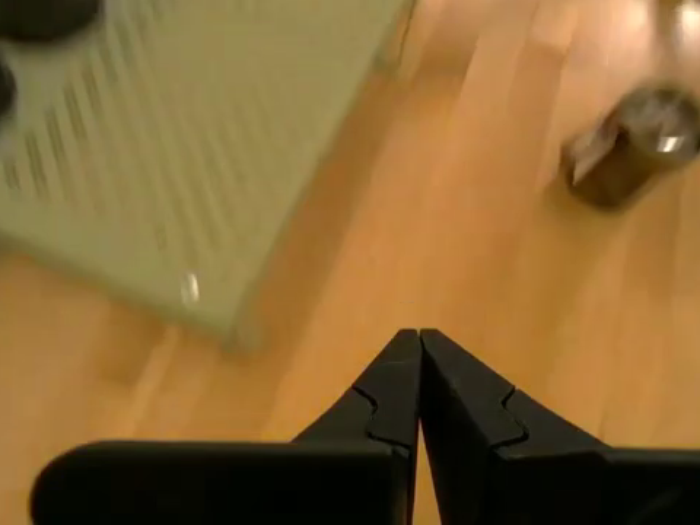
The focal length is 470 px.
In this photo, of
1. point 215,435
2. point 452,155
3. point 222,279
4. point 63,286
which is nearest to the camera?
point 222,279

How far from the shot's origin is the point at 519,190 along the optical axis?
42.5 centimetres

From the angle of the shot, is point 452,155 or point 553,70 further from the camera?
point 553,70

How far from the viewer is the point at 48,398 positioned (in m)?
0.326

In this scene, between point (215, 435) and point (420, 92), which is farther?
point (420, 92)

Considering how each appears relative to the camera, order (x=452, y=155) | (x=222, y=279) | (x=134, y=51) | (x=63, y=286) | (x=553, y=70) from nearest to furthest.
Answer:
(x=222, y=279), (x=134, y=51), (x=63, y=286), (x=452, y=155), (x=553, y=70)

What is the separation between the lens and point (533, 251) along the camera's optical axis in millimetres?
403

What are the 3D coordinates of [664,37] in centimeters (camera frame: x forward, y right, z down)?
(52.0, 35.9, -25.7)

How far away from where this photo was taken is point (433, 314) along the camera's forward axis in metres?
0.374

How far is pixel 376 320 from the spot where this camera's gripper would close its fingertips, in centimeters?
26.1

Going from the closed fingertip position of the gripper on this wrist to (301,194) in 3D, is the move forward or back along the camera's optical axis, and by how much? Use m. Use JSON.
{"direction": "forward", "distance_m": 0.141}

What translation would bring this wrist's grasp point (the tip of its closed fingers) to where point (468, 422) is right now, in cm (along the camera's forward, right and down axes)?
(-4.4, 0.1, 0.2)

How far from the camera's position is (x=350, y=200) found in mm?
404

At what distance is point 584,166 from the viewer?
38.6cm

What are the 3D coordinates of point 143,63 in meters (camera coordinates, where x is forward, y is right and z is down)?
(0.268, -0.114, -0.111)

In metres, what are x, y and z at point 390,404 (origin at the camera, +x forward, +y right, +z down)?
(0.068, 0.006, 0.021)

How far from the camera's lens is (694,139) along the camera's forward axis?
35.3cm

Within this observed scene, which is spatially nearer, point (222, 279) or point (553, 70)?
point (222, 279)

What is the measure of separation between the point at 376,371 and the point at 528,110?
451 mm

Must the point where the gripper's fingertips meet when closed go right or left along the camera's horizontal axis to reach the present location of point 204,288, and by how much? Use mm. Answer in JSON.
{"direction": "left", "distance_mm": 83}

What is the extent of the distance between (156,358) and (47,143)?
6.38 inches

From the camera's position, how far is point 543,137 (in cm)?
44.9

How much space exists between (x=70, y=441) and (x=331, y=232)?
234mm

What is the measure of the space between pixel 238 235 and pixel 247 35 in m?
0.129

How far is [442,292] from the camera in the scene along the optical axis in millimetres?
381

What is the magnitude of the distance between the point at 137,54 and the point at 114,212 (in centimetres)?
9.8

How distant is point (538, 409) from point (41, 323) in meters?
0.371
